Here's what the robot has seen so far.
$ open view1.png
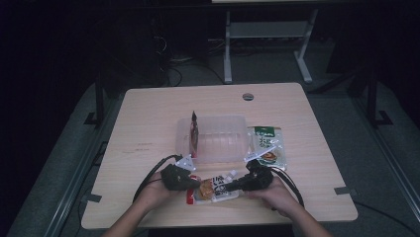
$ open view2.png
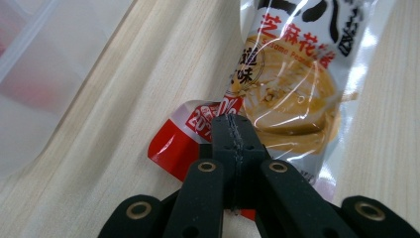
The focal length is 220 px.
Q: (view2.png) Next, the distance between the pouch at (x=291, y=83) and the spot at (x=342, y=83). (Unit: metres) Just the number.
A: 0.037
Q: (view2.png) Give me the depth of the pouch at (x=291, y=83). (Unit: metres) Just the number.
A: 0.093
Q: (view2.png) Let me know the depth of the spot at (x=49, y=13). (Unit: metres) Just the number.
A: 0.071
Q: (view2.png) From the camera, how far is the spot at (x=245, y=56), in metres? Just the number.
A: 0.093
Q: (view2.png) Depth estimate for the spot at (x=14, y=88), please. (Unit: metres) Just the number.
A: 0.068
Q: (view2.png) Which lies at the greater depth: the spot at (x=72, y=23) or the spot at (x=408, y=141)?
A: spot at (x=408, y=141)
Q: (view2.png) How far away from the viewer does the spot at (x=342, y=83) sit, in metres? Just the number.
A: 0.110
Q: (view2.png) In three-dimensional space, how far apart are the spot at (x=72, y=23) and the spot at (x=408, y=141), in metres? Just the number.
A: 0.185
